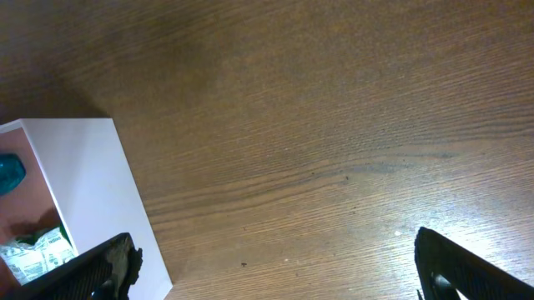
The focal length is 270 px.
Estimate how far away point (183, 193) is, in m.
0.28
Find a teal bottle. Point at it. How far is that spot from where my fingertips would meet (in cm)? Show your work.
Where the fingertips would meet: pixel (264, 248), depth ≈ 9.5 cm
Teal bottle: pixel (15, 177), depth ≈ 28.2 cm
Ahead = object depth − fingertip depth = 28.2 − 9.5 = 18.7 cm
Right of the fingertips ≈ -26.2 cm
Down from the fingertips ≈ -0.4 cm
Total distance = √(ahead² + right² + down²) = √(18.7² + (-26.2)² + (-0.4)²) = 32.2 cm
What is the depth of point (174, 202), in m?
0.28
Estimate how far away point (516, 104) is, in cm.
23.1
